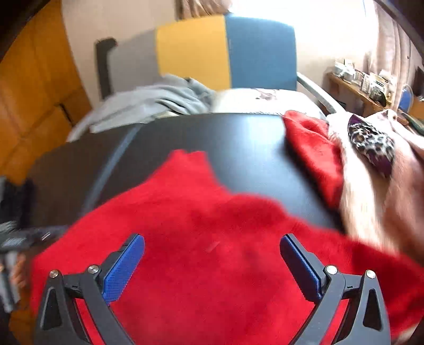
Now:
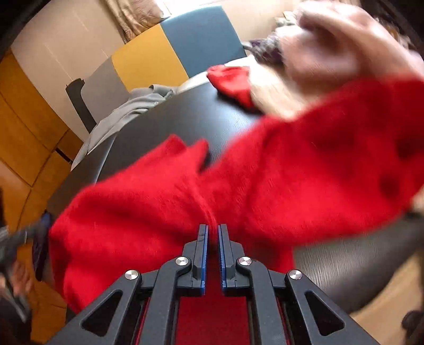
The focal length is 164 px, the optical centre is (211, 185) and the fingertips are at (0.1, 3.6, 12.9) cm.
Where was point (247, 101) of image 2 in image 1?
[331, 196]
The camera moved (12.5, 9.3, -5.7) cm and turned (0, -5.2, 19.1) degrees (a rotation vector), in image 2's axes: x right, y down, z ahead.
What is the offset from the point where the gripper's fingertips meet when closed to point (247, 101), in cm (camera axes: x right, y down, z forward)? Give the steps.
In image 1: (331, 196)
Lens distortion: too large to triangulate
Depth by eye ≈ 23.2 cm
Right of the camera ≈ 5.7 cm
Down from the camera ≈ -13.3 cm
Offset = (right, down, depth) - fingertips = (5.7, -13.3, 23.2) - (0.1, 3.6, 12.9) = (5.6, -16.9, 10.3) cm
Would the fingertips close on that exact spot? no
